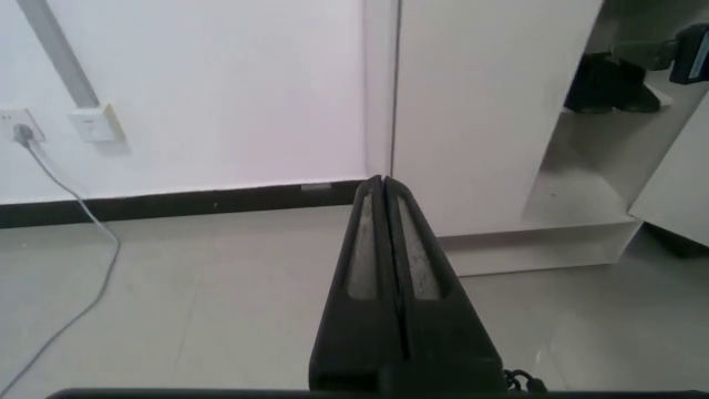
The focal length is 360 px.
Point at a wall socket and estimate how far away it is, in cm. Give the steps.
Pixel: (95, 122)
Endpoints: (93, 107), (98, 142)
Apparent size = √((98 - 93)² + (142 - 107)²) = 35 px
Actual size ≈ 6.3 cm
Depth = focal length × actual size / apparent size = 360 × 6.3 / 35 = 64.8 cm
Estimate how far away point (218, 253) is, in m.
0.710
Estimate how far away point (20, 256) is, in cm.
71.0
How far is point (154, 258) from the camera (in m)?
0.703
